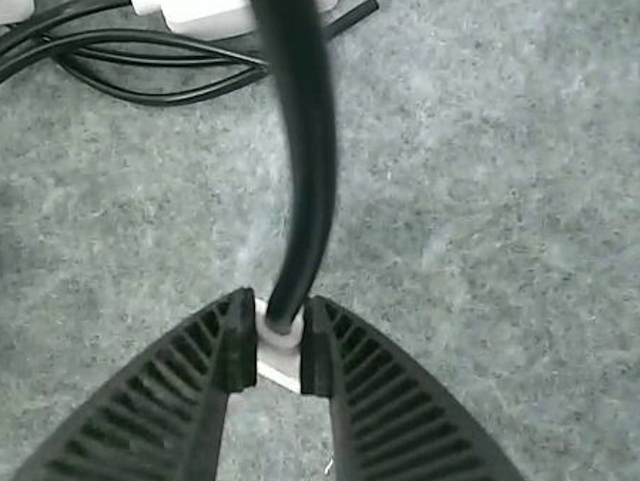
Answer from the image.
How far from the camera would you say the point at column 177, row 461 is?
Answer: 8.6cm
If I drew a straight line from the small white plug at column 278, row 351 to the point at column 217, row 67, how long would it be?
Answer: 9.4cm
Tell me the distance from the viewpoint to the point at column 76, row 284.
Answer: 18.5cm
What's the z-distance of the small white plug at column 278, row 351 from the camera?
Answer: 13.4cm
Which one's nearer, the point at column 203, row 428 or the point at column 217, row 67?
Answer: the point at column 203, row 428
